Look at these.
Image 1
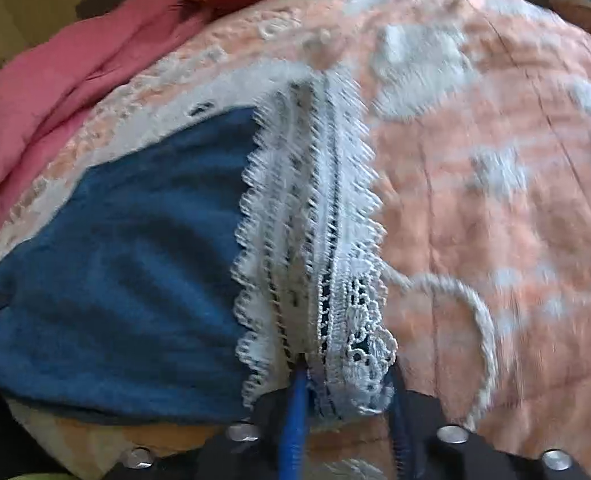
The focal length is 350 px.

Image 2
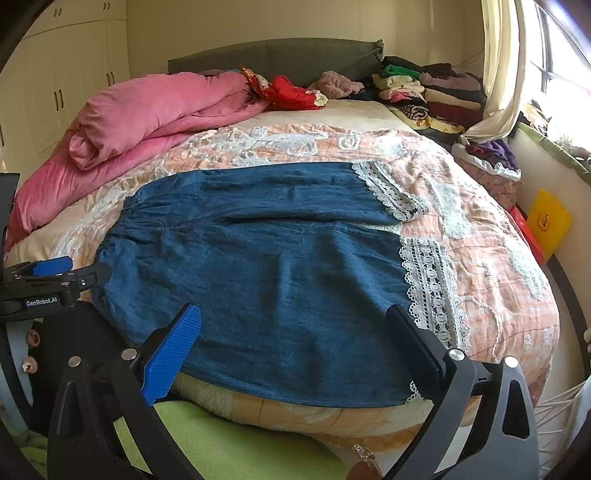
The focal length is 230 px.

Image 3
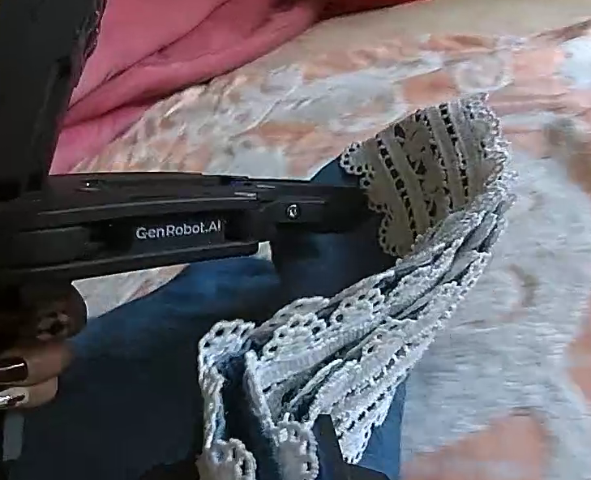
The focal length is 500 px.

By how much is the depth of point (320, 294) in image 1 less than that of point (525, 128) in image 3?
26.1 cm
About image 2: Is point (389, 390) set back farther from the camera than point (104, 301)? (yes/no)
no
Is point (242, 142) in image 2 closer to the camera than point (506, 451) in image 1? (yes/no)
no
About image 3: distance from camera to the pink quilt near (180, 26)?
~87.5 cm
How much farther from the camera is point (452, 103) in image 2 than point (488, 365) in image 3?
96.8 cm
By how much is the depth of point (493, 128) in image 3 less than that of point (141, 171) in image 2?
30.5 cm
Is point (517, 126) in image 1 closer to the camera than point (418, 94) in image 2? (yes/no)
yes
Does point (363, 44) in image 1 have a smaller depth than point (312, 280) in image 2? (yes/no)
no
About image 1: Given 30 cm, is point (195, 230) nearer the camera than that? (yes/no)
yes
